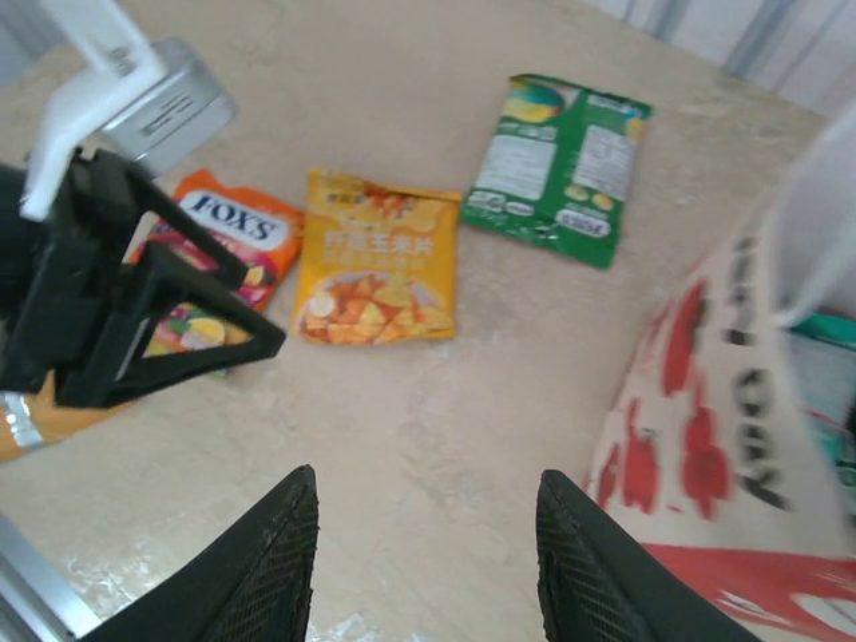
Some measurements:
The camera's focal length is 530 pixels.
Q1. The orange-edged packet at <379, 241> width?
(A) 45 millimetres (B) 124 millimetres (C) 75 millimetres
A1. (B)

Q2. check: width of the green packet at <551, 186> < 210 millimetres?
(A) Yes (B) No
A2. (A)

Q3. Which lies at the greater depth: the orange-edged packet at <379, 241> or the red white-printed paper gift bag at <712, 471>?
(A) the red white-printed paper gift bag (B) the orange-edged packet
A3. (B)

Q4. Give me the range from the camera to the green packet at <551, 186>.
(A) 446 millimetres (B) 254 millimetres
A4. (A)

